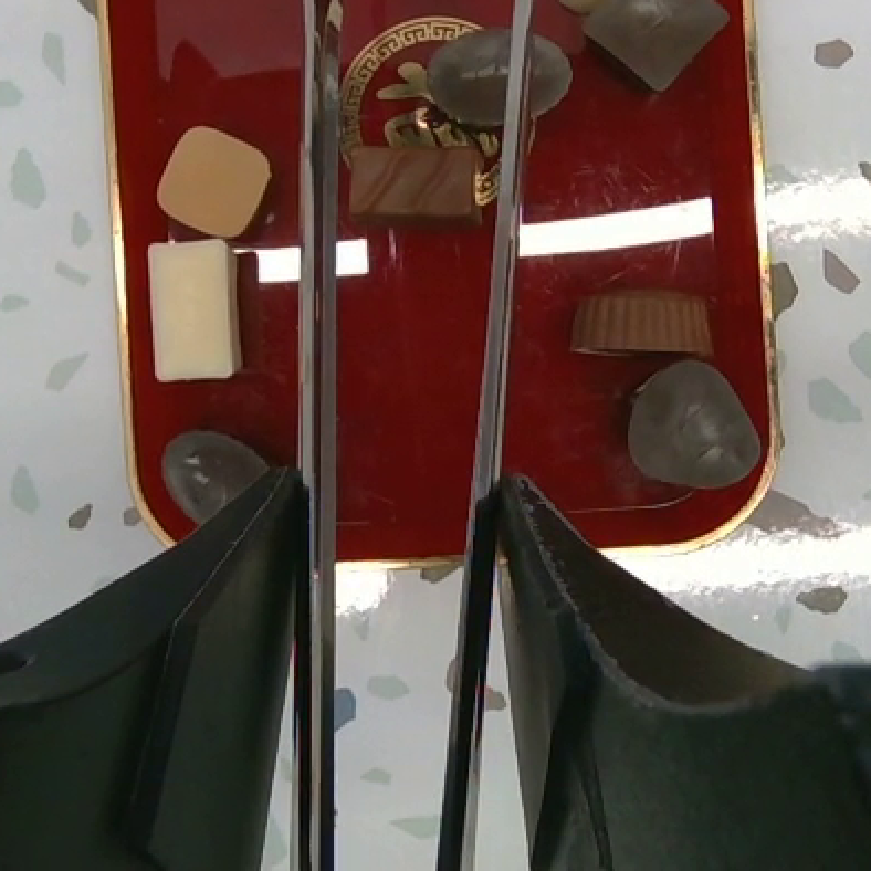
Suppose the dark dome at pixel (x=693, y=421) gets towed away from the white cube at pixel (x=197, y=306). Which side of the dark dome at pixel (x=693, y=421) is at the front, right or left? right
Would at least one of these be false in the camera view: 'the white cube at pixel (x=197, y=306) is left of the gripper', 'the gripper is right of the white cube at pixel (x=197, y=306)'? no
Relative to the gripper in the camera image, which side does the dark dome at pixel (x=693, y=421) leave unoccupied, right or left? left
